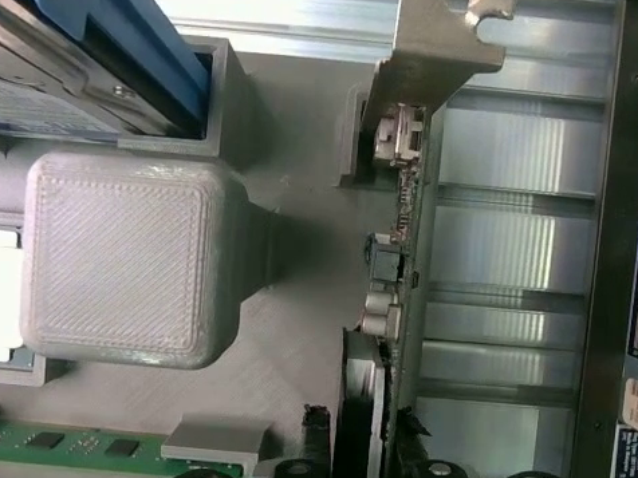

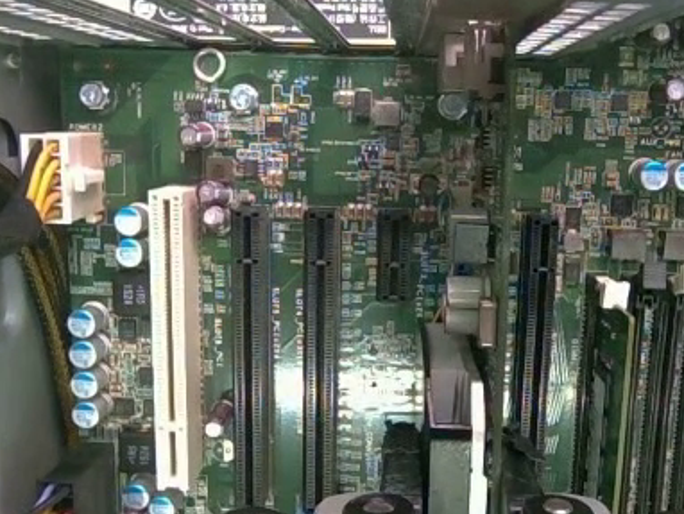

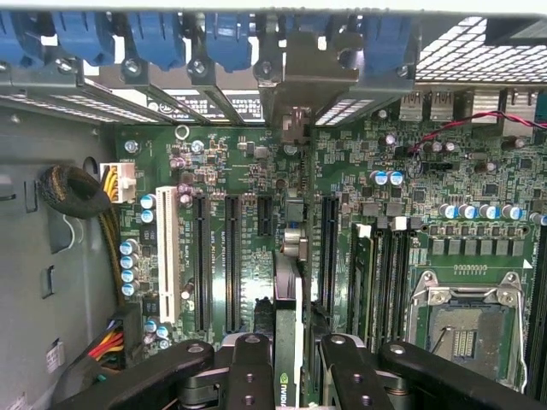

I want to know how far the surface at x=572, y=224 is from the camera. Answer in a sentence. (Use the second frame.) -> It's roughly 196 mm from the lens.
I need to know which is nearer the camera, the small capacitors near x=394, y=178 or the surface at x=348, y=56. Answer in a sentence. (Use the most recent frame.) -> The surface at x=348, y=56 is nearer.
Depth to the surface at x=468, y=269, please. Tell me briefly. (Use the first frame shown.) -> Around 215 mm.
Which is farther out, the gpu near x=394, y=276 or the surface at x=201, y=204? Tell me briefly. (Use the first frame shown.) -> Farther: the gpu near x=394, y=276
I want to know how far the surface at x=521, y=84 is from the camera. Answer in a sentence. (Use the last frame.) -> The camera is 171 mm from the surface at x=521, y=84.
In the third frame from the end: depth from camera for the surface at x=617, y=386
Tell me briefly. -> Roughly 196 mm.
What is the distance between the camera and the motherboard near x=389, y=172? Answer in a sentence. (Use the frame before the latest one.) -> The camera is 199 mm from the motherboard near x=389, y=172.
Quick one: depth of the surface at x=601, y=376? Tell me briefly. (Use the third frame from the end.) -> About 197 mm.
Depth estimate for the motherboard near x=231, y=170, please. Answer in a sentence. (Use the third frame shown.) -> The camera is 213 mm from the motherboard near x=231, y=170.
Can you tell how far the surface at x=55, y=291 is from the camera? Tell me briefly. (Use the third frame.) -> 167 mm from the camera.
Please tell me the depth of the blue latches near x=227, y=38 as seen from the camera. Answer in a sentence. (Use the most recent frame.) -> It's roughly 88 mm from the lens.
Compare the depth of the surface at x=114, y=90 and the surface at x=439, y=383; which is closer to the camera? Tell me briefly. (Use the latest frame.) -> Should be the surface at x=439, y=383.
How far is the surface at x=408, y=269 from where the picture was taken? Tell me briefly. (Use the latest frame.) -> Depth: 220 mm.
